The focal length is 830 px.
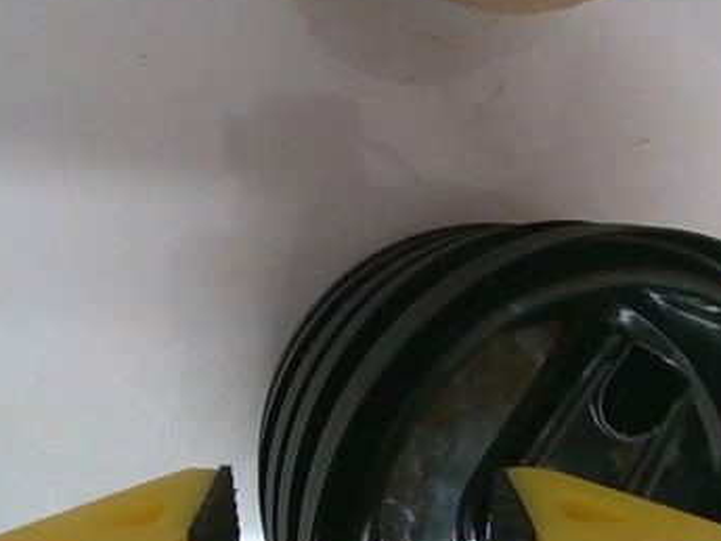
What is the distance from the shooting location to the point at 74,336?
6.92 inches

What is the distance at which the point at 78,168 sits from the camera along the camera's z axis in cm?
17.1

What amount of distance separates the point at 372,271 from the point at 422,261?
2.6 centimetres

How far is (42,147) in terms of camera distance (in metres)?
0.169

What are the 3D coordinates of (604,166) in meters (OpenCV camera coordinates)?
(0.054, -0.023, 0.180)

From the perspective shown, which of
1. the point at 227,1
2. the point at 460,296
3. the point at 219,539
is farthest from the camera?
the point at 227,1

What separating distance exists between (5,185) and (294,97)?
63mm

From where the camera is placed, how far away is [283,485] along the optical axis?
138 millimetres

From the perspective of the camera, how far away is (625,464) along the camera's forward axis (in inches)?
5.35

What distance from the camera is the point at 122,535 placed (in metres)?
0.076

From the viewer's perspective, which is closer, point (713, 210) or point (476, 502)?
point (476, 502)

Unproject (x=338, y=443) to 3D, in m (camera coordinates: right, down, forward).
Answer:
(-0.003, 0.023, 0.114)

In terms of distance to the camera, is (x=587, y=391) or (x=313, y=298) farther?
(x=313, y=298)

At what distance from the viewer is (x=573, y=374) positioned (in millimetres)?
130

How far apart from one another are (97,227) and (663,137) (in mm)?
124

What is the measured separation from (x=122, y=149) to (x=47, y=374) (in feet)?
0.166

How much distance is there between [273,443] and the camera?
0.514 feet

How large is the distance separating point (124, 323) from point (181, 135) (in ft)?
0.138

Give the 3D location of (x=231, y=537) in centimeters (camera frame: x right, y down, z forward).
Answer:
(-1.4, 3.0, 9.5)

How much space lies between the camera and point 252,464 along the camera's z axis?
184mm

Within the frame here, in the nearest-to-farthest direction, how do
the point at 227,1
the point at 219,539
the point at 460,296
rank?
the point at 219,539, the point at 460,296, the point at 227,1
